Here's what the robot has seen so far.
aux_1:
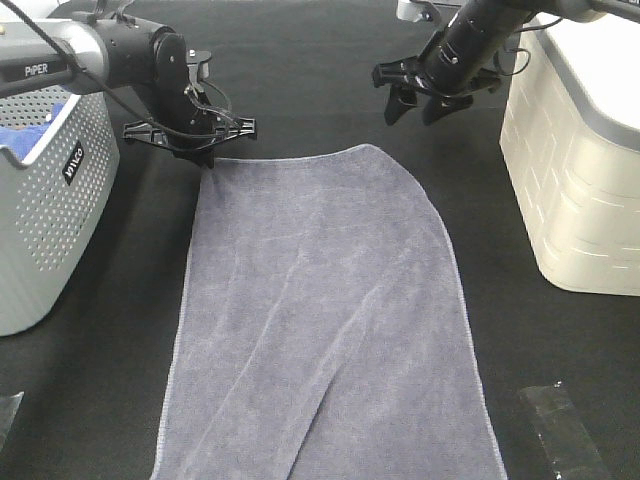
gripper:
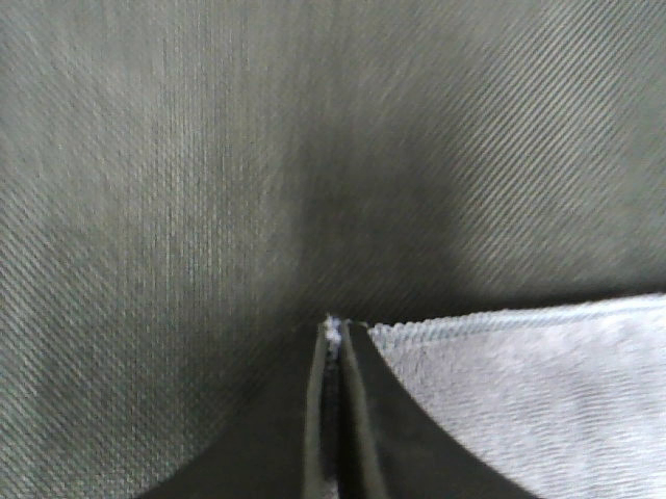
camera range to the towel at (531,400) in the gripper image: 13.4 cm.
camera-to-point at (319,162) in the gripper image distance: 14.1 cm.
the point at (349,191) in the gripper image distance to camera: 14.1 cm.
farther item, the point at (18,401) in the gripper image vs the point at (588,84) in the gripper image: The point at (588,84) in the gripper image.
